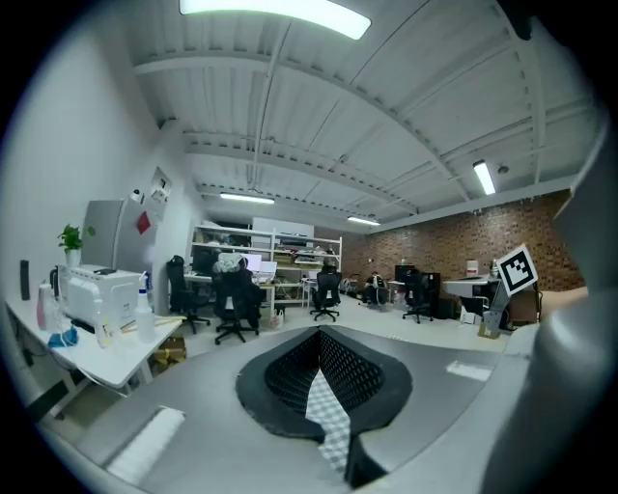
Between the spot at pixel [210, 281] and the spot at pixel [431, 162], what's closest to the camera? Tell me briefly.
The spot at pixel [431, 162], I think.
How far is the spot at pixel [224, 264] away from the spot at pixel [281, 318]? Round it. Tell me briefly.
About 1.4 m.
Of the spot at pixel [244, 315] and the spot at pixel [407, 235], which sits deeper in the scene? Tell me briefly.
the spot at pixel [407, 235]
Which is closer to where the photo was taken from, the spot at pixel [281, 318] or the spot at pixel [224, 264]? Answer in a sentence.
That's the spot at pixel [224, 264].
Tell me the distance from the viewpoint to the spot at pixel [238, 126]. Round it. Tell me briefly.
Depth: 1.5 m.
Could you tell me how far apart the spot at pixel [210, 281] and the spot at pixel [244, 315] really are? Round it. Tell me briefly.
About 1.4 m apart.
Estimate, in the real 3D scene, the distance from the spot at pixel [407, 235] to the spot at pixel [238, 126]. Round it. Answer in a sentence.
I'd say 4.7 m.
